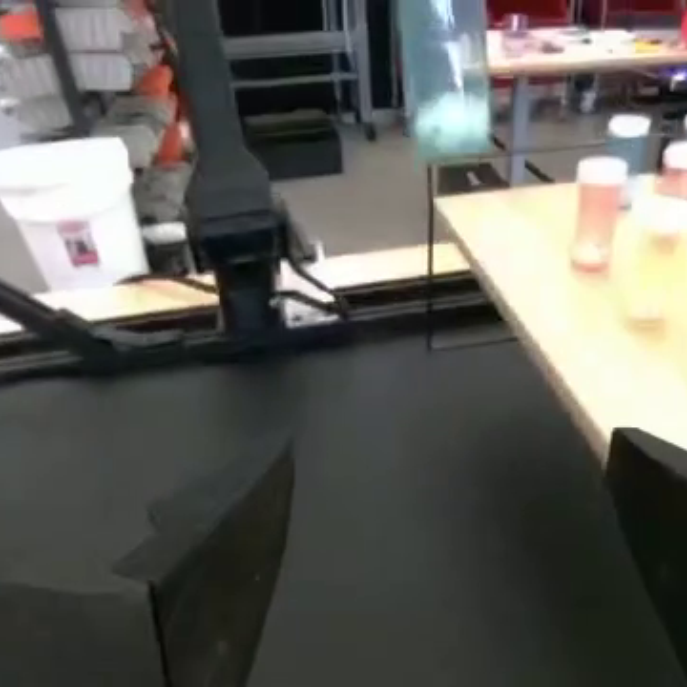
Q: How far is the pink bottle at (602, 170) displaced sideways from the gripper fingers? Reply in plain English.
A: The side-to-side move that centers the gripper on the pink bottle at (602, 170) is 11.1 cm right.
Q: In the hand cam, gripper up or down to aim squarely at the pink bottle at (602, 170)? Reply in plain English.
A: Going by the hand-eye camera, the hand must shift toward the pink bottle at (602, 170) up.
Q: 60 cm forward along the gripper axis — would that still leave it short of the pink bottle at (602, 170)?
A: no
